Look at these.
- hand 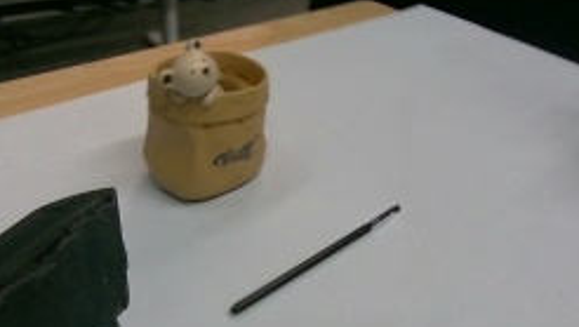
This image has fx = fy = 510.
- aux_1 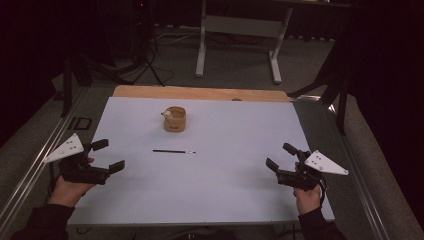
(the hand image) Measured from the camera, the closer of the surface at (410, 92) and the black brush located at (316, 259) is the black brush located at (316, 259).
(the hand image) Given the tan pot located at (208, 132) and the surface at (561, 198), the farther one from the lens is the surface at (561, 198).
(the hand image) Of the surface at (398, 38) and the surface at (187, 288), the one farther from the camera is the surface at (398, 38).
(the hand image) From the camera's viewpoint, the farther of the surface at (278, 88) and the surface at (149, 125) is the surface at (278, 88).
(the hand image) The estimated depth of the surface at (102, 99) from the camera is eighteen inches.
